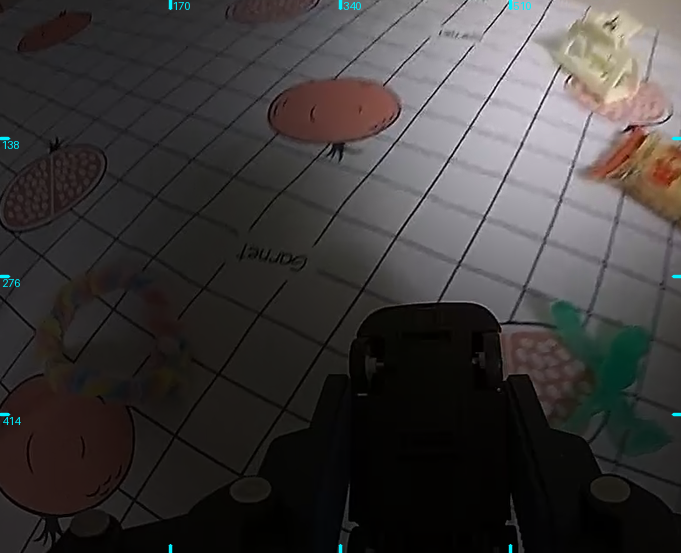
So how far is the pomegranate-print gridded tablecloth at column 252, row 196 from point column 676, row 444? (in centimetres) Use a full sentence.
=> The straight-line distance between the pomegranate-print gridded tablecloth at column 252, row 196 and point column 676, row 444 is 21cm.
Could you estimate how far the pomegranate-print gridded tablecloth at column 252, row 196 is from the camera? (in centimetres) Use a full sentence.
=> The depth at the pomegranate-print gridded tablecloth at column 252, row 196 is 25cm.
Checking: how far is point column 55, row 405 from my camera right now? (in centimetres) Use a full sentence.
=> Point column 55, row 405 appears at a camera distance of 19cm.
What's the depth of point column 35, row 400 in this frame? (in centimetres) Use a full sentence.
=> Point column 35, row 400 lies at roughly 19cm from the camera.
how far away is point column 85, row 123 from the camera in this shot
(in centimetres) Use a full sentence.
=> In camera coordinates, point column 85, row 123 has a depth of 30cm.
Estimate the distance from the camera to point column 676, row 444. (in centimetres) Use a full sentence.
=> From the lens, point column 676, row 444 is about 17cm away.
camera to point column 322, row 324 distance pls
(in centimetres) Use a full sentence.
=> Point column 322, row 324 sits 21cm from the camera.
